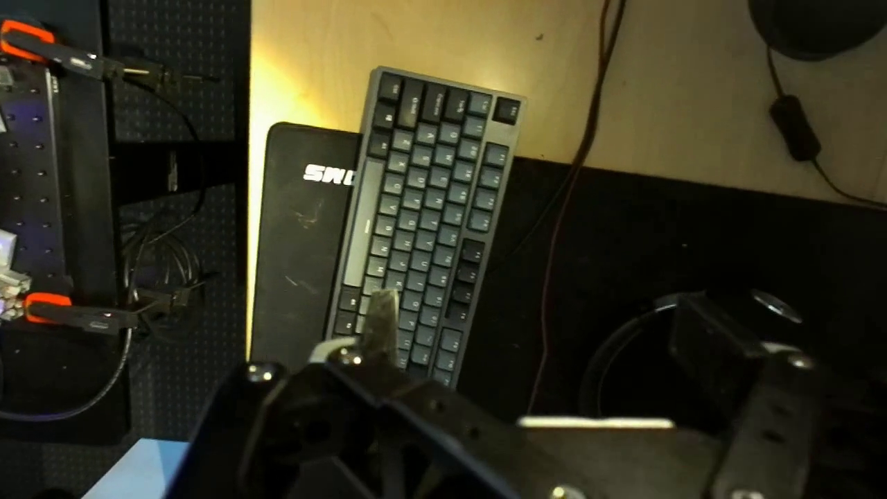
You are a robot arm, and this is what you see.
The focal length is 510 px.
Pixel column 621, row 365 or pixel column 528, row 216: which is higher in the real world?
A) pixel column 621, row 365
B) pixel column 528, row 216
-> A)
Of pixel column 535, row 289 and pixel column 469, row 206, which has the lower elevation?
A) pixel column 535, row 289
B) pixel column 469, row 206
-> A)
